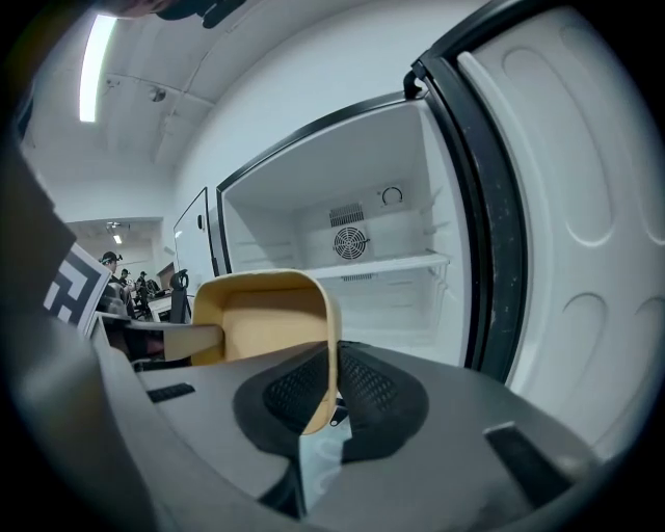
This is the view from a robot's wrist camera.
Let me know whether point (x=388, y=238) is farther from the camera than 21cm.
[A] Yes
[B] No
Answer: A
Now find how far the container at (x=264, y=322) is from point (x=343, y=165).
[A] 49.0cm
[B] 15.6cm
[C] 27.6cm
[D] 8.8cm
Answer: C
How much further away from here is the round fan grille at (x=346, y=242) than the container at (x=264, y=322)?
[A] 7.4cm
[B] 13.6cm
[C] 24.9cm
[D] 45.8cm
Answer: C
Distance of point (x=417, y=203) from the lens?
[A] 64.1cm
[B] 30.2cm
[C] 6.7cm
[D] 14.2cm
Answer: B
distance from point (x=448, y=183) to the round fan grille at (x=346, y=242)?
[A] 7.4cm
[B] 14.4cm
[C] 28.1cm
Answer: C
